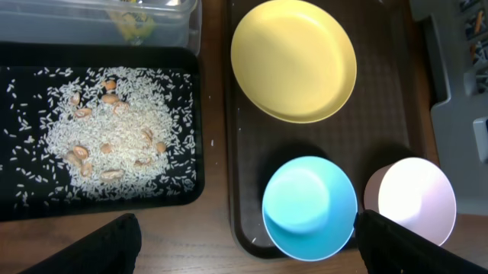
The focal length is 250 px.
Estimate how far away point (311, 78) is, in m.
0.363
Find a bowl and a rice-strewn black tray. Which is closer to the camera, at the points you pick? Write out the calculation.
Bowl: at (309, 198), depth ≈ 32.7 cm
Rice-strewn black tray: at (26, 59), depth ≈ 28.4 cm
Depths: 28.4 < 32.7
Answer: rice-strewn black tray
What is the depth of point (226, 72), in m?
0.341
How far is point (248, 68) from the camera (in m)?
0.344
